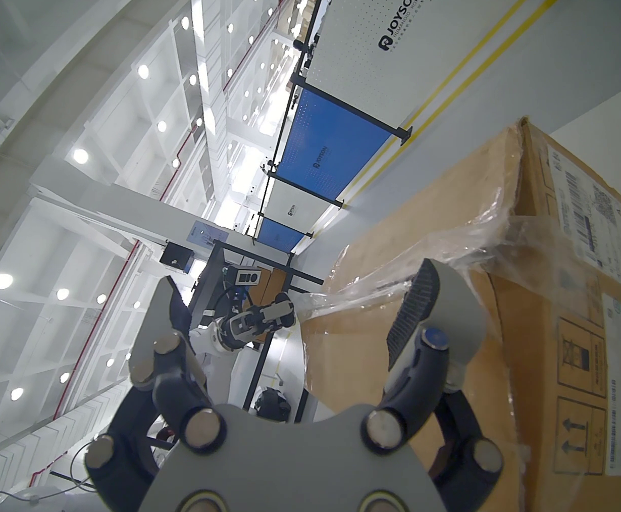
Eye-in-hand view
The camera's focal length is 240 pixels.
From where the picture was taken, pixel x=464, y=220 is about 6.2 inches away.
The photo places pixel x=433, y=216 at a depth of 7.8 inches.
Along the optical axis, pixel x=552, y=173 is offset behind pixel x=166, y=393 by 2.8 inches.
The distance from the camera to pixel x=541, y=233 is 4.6 inches.
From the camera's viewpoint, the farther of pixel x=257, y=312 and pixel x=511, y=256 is pixel x=257, y=312.
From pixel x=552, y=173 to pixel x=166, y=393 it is 8.3 inches.
